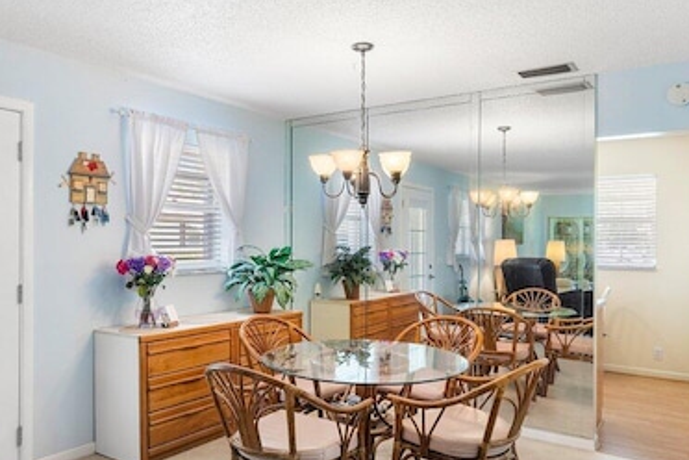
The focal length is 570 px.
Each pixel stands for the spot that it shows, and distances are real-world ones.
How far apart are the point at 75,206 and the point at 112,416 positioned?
1.36 m

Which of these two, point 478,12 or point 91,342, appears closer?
point 478,12

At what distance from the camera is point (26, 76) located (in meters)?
3.33

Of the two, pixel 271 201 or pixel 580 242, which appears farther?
pixel 271 201

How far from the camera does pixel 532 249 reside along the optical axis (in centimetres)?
419

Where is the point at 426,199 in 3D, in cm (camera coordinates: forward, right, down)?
(480, 69, -26)

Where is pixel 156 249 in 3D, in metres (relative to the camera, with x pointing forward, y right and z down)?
(4.14, -1.39, 0.14)

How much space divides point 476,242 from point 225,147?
2153 mm

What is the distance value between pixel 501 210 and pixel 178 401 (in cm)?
267

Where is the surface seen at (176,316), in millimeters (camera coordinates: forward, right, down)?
(4015, -1202, 614)

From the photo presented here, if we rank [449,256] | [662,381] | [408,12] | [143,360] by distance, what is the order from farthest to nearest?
[662,381] > [449,256] > [143,360] > [408,12]

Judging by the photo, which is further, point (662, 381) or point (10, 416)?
point (662, 381)

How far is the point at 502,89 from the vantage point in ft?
13.8

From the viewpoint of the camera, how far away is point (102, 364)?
3620mm

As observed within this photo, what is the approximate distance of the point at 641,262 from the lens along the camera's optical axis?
19.1 feet

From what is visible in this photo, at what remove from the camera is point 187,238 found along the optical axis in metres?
4.39

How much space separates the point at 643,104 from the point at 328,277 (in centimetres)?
289

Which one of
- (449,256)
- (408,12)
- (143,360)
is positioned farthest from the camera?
(449,256)

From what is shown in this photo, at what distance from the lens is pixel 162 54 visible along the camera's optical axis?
138 inches

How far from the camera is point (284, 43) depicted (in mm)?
3297

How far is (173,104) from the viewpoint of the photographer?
13.8 ft

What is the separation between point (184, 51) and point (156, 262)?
137 centimetres

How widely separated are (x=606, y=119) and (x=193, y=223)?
3.10 m
